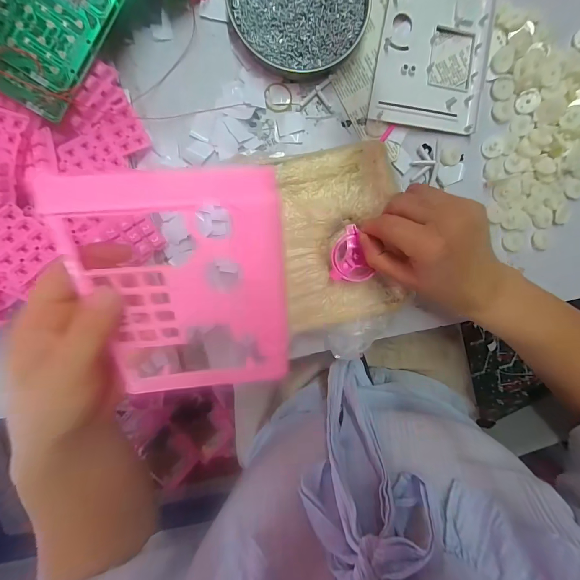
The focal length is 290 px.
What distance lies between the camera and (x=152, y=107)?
0.305 meters

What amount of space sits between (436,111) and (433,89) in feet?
0.072

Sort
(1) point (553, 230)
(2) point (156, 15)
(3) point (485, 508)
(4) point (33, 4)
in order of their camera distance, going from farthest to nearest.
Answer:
(1) point (553, 230) → (2) point (156, 15) → (4) point (33, 4) → (3) point (485, 508)

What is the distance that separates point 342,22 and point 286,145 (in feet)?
0.417

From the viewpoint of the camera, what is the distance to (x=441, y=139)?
0.312m

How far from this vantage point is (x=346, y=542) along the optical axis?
7.49 inches

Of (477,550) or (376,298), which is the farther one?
(376,298)

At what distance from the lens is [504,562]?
169 millimetres

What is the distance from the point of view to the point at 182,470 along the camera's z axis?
3.113 ft

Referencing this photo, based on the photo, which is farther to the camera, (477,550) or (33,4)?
(33,4)

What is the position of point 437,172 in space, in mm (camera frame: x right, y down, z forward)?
(166, -133, 315)

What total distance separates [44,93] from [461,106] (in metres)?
0.399

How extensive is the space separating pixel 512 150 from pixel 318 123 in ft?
0.721

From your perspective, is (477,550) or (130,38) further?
(130,38)

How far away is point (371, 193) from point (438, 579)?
0.291 meters

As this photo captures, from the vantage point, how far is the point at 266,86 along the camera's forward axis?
0.302 m

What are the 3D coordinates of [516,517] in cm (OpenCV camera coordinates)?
(14.6, 14.6, 18.6)

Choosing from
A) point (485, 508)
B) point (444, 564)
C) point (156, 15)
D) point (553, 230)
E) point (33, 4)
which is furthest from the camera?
point (553, 230)

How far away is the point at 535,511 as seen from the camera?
7.30 inches

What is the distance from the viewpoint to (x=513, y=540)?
17.7 cm

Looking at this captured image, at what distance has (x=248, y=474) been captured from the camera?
0.270m

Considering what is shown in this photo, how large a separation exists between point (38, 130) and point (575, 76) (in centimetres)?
53.2

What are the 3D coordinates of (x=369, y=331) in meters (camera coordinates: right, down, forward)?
(0.084, 0.042, 0.301)
